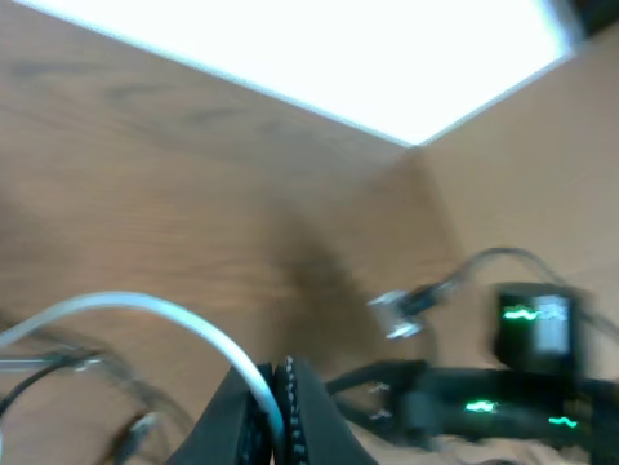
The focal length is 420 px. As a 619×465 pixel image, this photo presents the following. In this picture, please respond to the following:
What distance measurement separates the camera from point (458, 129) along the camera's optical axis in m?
1.004

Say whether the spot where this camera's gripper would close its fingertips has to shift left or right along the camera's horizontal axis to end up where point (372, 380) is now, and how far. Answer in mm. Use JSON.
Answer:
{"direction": "right", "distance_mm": 61}

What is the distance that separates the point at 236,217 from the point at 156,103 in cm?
16.5

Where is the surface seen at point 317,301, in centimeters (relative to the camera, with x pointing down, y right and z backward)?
(9.0, 1.0, -55.0)

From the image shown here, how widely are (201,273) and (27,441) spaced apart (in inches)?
8.17

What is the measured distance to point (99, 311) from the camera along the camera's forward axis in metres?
0.335

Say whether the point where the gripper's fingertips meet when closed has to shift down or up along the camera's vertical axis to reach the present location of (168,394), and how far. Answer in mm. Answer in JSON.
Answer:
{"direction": "down", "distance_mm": 105}

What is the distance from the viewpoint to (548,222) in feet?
2.918

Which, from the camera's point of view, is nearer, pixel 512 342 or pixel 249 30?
pixel 512 342

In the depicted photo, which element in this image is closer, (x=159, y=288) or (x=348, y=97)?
(x=159, y=288)

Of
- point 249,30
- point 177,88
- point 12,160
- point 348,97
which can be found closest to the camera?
point 12,160

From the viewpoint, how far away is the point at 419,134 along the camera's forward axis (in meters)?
1.017

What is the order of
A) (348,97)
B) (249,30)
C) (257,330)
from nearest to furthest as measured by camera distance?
(257,330)
(249,30)
(348,97)

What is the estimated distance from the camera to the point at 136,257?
38.0 centimetres

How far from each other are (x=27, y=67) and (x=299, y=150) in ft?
1.293

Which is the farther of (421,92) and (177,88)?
(421,92)

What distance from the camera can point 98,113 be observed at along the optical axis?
0.417 m

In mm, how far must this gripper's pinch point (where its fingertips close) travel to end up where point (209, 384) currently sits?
318

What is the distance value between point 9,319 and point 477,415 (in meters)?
0.364

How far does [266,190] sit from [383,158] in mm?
423

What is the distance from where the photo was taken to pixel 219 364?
400mm

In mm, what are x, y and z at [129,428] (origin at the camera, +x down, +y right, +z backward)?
(153, -141, -314)

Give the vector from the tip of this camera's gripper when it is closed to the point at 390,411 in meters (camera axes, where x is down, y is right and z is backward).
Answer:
(0.111, 0.074, -0.250)

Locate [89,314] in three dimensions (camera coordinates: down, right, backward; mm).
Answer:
(67, -180, -327)

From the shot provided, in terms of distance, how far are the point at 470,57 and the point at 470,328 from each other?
517 mm

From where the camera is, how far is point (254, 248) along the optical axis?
50.2 cm

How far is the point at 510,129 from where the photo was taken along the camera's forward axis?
36.89 inches
